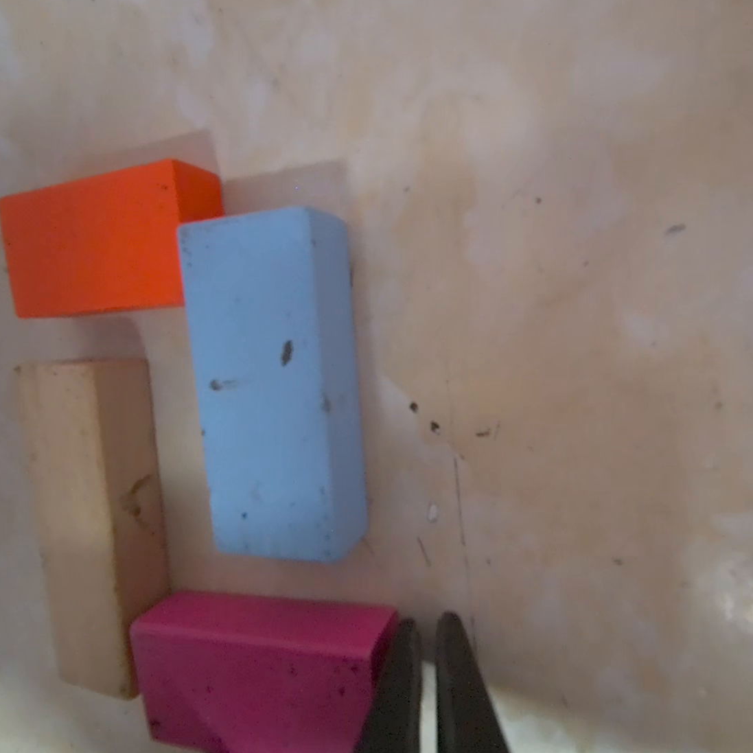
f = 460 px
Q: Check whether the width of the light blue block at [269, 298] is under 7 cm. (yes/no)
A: yes
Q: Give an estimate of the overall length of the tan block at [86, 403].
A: 7.5 cm
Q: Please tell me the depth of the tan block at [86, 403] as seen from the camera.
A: 10.1 cm
